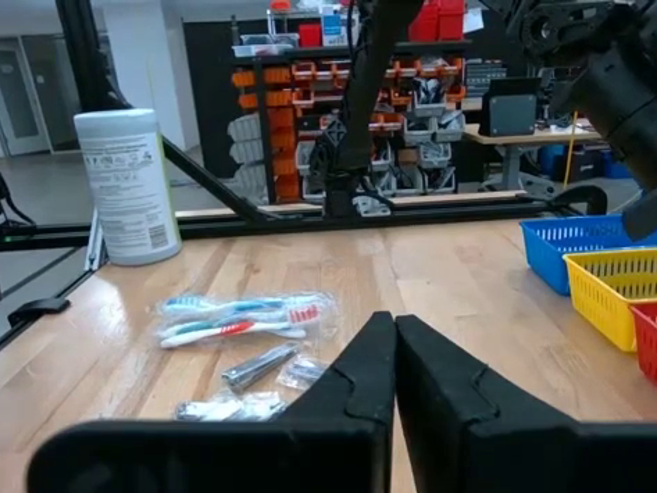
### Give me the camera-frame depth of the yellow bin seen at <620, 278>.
Maybe 463 millimeters.

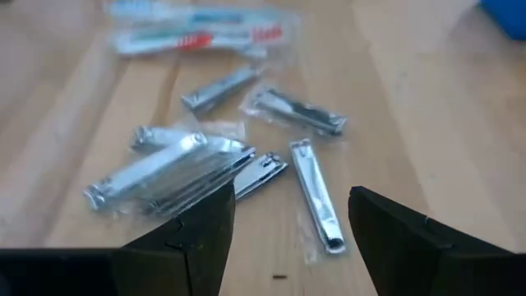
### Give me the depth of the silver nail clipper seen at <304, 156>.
Maybe 182 millimeters.

